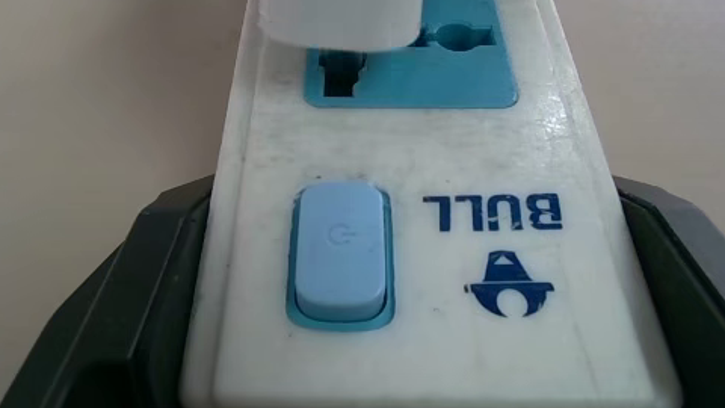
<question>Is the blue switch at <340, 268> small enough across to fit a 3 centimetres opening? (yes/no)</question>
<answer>yes</answer>
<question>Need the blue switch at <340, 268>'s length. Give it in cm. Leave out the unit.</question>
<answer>1.9</answer>
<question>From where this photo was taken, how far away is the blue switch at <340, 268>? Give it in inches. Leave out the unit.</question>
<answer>2.9</answer>
